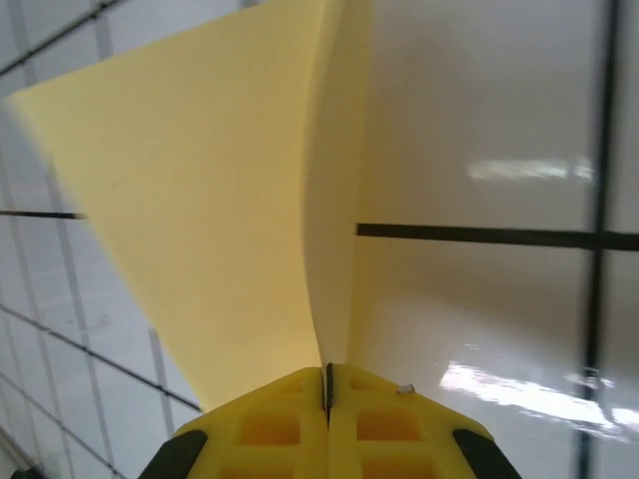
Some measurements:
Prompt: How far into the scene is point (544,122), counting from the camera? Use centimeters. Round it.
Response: Its depth is about 9 centimeters.

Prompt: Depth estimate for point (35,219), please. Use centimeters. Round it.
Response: 29 centimeters, roughly.

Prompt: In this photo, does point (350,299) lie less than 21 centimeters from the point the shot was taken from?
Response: yes

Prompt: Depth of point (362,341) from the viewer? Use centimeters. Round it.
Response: Somewhere near 13 centimeters.

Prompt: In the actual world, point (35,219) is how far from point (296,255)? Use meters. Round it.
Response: Looks like 0.26 meters.

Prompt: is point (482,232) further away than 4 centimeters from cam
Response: yes

